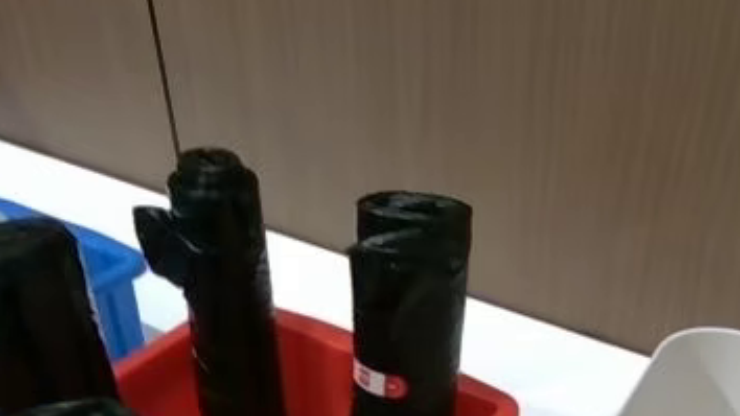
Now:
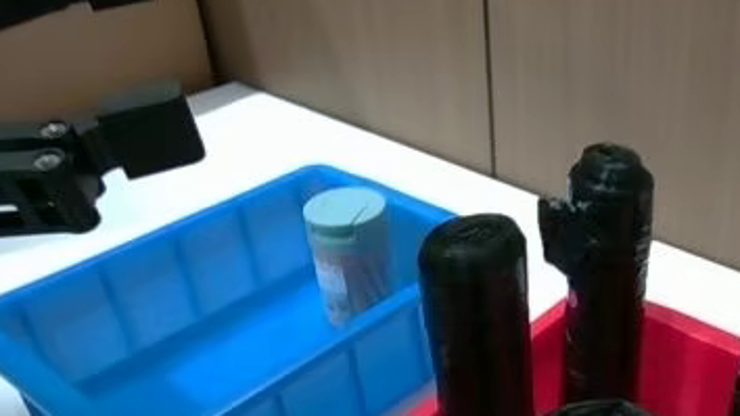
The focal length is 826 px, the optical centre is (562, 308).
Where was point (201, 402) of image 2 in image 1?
out of view
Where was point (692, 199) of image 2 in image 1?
hidden
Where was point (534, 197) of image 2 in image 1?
hidden
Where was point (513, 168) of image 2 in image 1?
hidden
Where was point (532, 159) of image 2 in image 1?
hidden
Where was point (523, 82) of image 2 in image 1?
[202, 98]
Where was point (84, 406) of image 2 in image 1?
out of view
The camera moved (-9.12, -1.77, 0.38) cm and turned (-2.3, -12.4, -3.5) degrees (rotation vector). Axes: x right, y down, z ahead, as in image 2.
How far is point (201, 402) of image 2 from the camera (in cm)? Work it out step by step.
Match in image 1: out of view, so can't triangulate
Depth ≈ 47.4 cm
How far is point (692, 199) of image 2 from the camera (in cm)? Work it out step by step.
Match in image 1: hidden, so can't triangulate
Depth ≈ 59.8 cm
